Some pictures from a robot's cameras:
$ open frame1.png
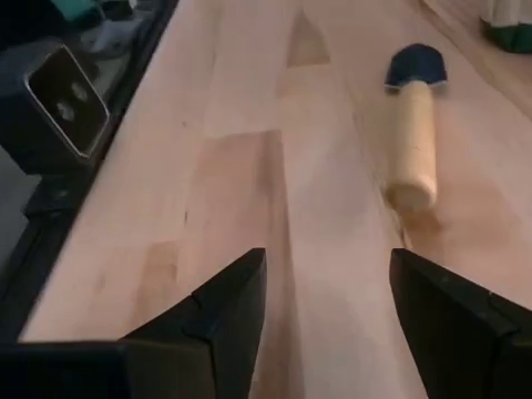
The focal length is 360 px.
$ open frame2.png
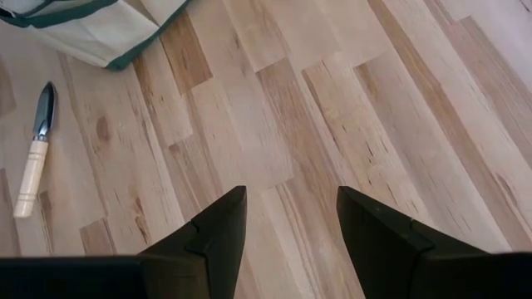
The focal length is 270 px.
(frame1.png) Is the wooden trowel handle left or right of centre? right
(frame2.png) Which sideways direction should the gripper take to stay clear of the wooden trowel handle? right
